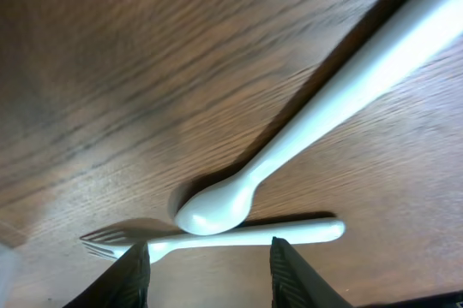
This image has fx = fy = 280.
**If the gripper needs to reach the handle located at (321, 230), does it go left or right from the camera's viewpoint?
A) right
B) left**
A) right

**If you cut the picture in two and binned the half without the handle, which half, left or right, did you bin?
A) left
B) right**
A) left

